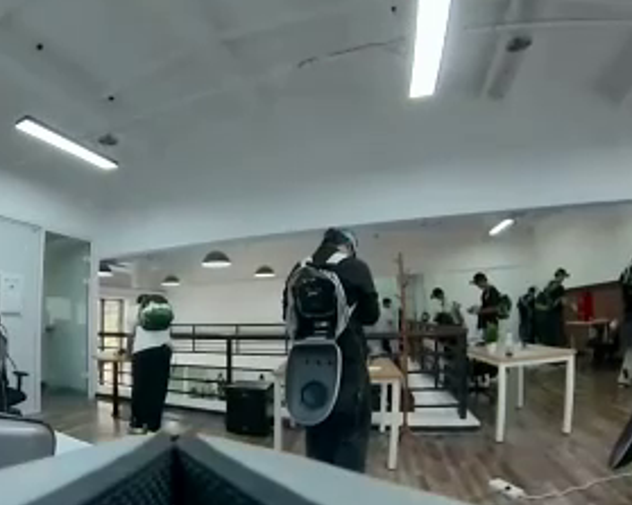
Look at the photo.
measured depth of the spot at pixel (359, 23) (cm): 293
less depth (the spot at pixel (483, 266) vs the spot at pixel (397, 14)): spot at pixel (397, 14)
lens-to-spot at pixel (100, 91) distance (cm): 306
